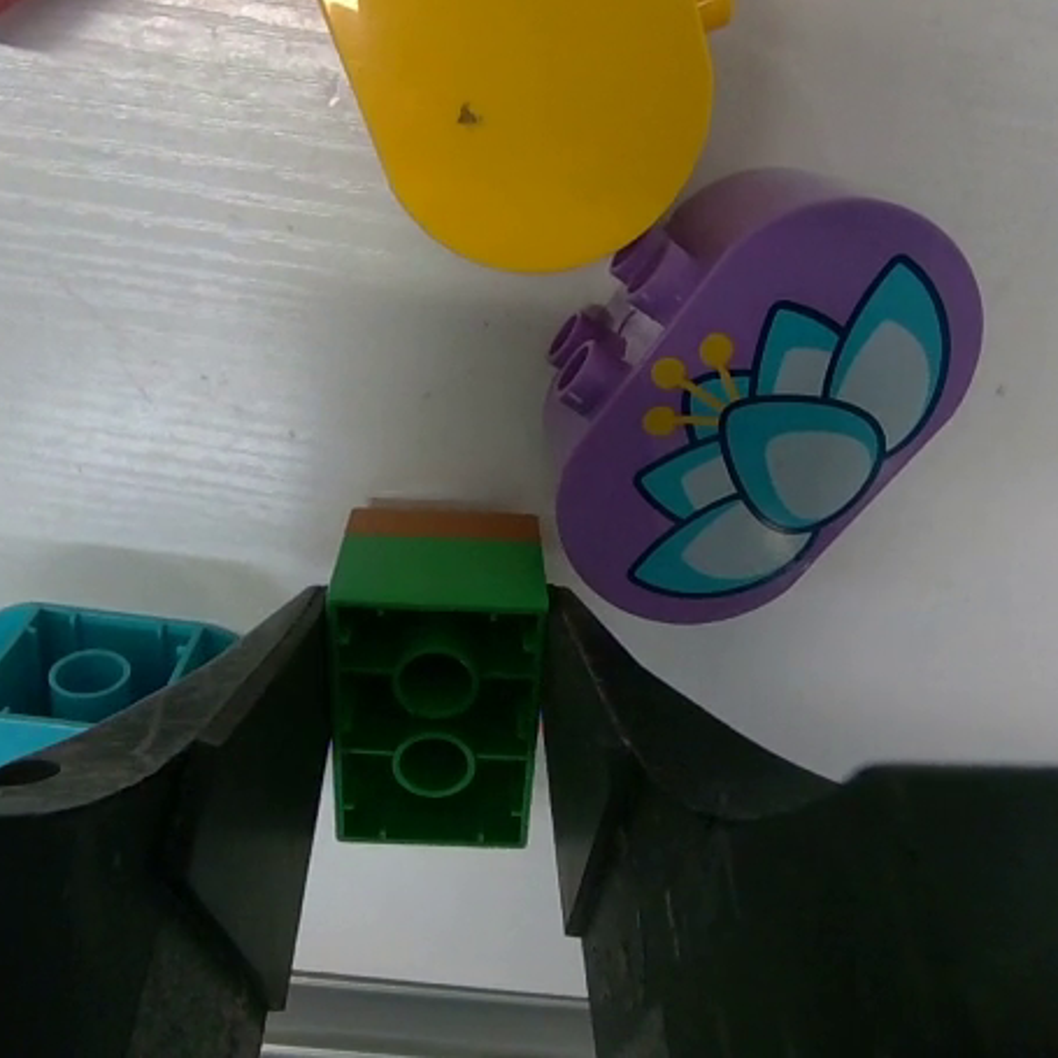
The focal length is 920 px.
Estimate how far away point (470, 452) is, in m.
0.153
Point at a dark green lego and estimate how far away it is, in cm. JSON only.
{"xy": [438, 594], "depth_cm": 13.2}
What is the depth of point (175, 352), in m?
0.145
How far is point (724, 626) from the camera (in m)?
0.167
